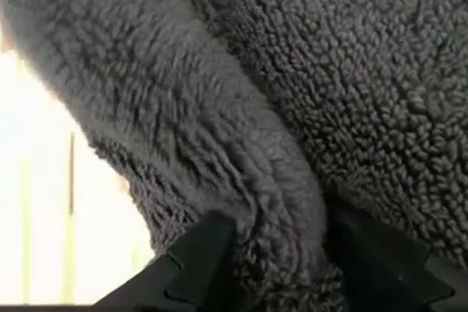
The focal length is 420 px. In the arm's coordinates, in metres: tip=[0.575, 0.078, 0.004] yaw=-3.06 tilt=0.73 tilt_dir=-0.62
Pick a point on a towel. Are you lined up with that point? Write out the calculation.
Towel: at (281, 218)
Going straight down, the gripper lands at: (289, 219)
Gap right in the image ≈ 0.008 m
Gap up in the image ≈ 0.001 m
Image right, in the arm's axes = (cos(yaw), sin(yaw)) = (cos(-3.06), sin(-3.06)) = (-0.997, -0.082)
Image up, in the arm's axes = (-sin(yaw), cos(yaw)) = (0.082, -0.997)
Move = gap right × image right + gap up × image up = 0.008 × (-0.997, -0.082) + 0.001 × (0.082, -0.997) = (-0.008, -0.002) m
Goal = tip + move = (0.575, 0.078) + (-0.008, -0.002) = (0.567, 0.076) m
Length of the move = √((-0.008)² + (-0.002)²) = 0.008 m
Lined up (within 0.02 m)? 0.008 < 0.02, so yes
